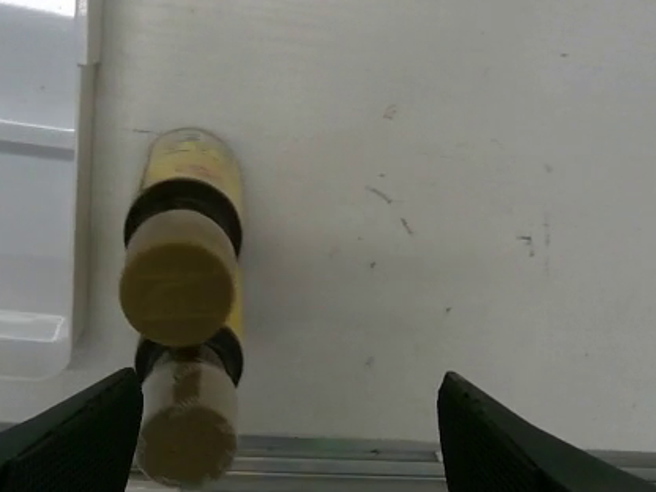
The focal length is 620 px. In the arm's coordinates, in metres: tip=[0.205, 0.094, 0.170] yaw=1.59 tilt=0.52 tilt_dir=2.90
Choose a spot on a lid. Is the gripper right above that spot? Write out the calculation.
Lid: pixel (178, 290)
Where the gripper would land: (252, 225)
Error right in the image: about -0.026 m
Error up in the image: about 0.020 m, after correcting for the viewing angle (in raw pixels, the point is below the landing spot)
Image right, in the arm's axes = (cos(yaw), sin(yaw)) = (cos(1.59), sin(1.59)) = (-0.019, 1.000)
Image up, in the arm's axes = (-sin(yaw), cos(yaw)) = (-1.000, -0.019)
Move = error right * image right + error up * image up = -0.026 * (-0.019, 1.000) + 0.020 * (-1.000, -0.019) = (-0.020, -0.026) m
Target = tip + move = (0.205, 0.094) + (-0.020, -0.026) = (0.185, 0.068) m
Length of the move = sqrt((-0.020)^2 + (-0.026)^2) = 0.033 m
Lined up (within 0.02 m)? 0.033 >= 0.02, so no
